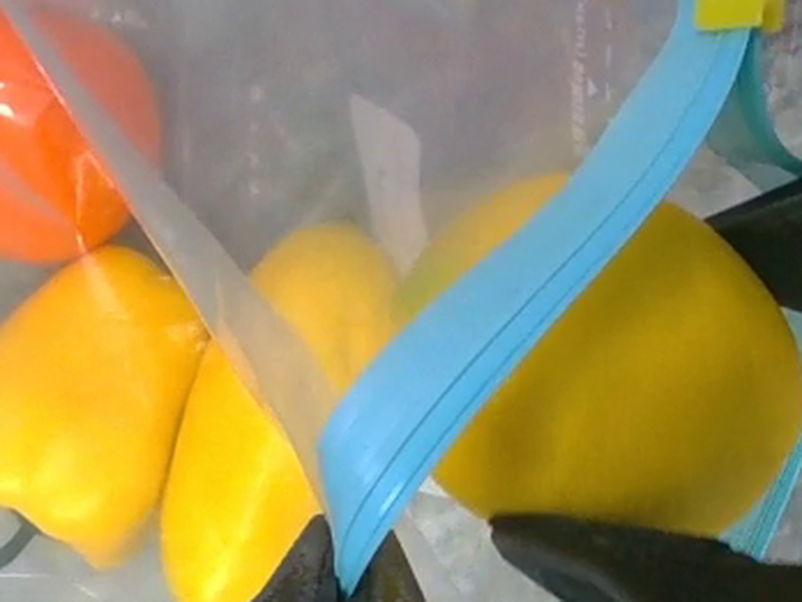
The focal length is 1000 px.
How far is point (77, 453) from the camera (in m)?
0.269
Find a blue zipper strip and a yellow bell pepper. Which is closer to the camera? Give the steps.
Blue zipper strip: pixel (508, 303), depth ≈ 11.6 cm
Yellow bell pepper: pixel (70, 404), depth ≈ 26.9 cm
Comparison: 11.6 < 26.9
Closer: blue zipper strip
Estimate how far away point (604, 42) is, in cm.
31.9
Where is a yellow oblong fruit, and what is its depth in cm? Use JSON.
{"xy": [256, 441], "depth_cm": 26.8}
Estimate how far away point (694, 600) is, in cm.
12.0
